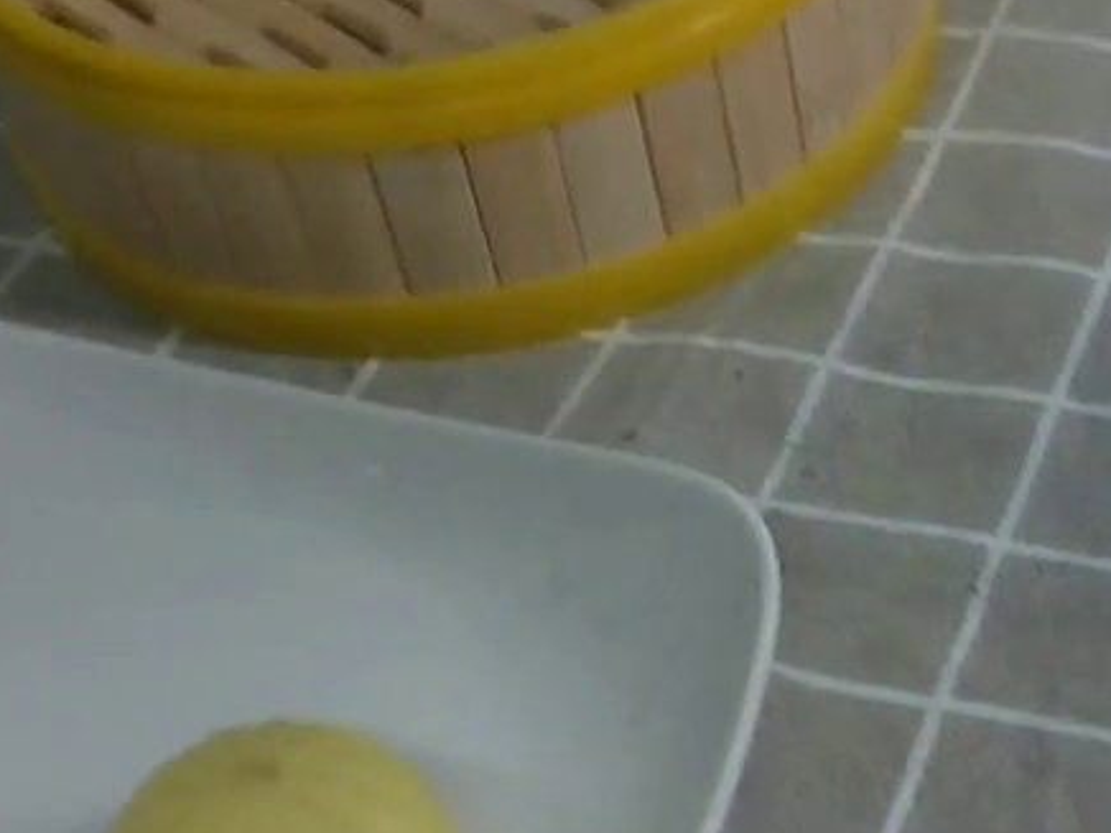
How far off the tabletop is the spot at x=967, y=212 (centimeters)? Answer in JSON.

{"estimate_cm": 0.0}

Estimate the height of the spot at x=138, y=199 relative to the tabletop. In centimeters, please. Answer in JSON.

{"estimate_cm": 3.5}

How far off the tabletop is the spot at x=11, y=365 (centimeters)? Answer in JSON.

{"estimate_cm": 1.8}

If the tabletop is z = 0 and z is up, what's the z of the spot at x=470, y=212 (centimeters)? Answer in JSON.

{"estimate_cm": 3.6}

